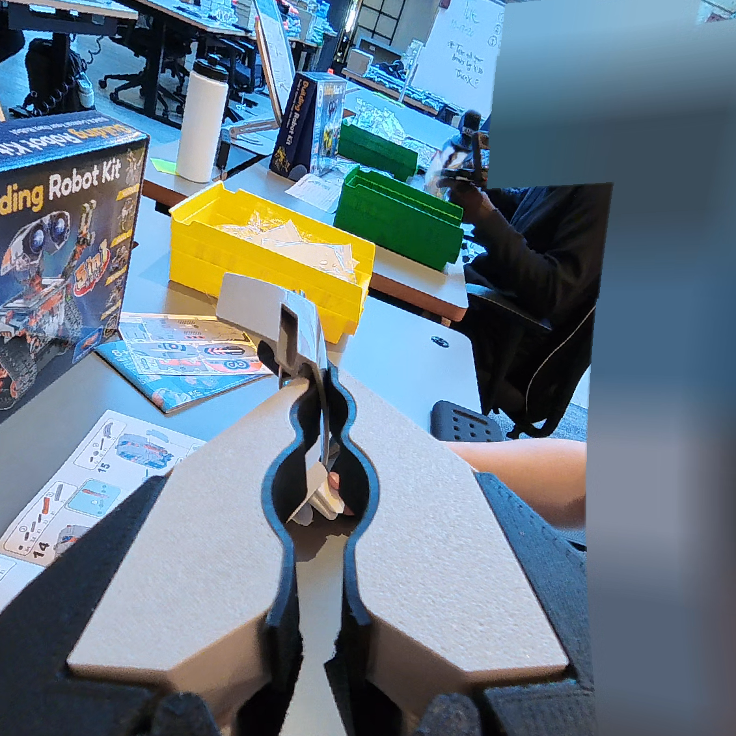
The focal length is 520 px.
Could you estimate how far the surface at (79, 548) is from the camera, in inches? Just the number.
3.0

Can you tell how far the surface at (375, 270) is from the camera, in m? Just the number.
1.071

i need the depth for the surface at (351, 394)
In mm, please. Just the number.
120

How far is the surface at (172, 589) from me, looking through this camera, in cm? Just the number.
7.0

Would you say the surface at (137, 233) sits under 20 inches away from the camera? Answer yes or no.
no

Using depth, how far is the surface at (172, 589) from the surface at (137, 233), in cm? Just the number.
89.5

